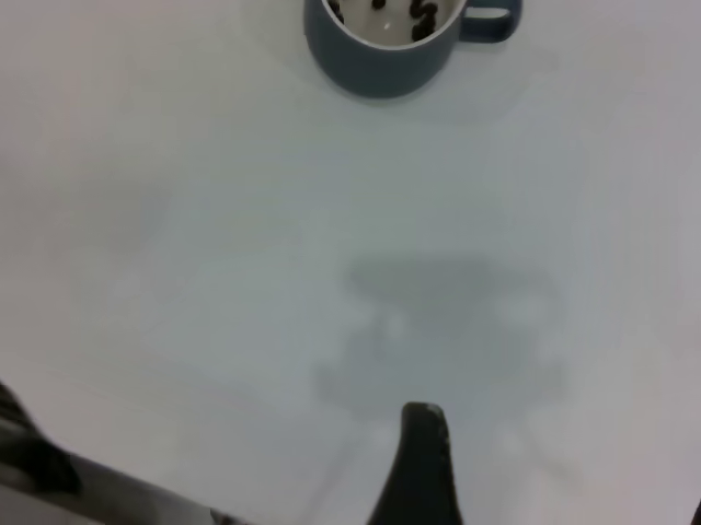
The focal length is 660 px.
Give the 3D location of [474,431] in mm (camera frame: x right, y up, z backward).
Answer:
(84, -105, -430)

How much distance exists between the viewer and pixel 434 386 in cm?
42.9

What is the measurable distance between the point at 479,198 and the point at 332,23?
149mm

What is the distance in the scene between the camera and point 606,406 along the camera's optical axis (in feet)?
1.419

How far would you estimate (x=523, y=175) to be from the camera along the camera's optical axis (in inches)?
16.95

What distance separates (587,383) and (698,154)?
16.4 centimetres

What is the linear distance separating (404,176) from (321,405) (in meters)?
0.156

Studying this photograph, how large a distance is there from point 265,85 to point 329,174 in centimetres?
6.9

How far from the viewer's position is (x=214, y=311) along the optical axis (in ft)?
1.389

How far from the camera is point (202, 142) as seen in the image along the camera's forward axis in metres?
0.423

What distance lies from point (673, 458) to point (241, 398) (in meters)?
0.281

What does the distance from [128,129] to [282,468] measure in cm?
23.6

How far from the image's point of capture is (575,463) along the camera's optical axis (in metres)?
0.432

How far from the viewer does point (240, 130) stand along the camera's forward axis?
42.4 centimetres

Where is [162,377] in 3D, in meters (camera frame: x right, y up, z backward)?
(-0.115, -0.069, -0.422)

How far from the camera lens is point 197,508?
0.424m

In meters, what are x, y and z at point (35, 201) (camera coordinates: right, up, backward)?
(-0.193, 0.042, -0.420)

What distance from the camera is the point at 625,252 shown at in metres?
0.433
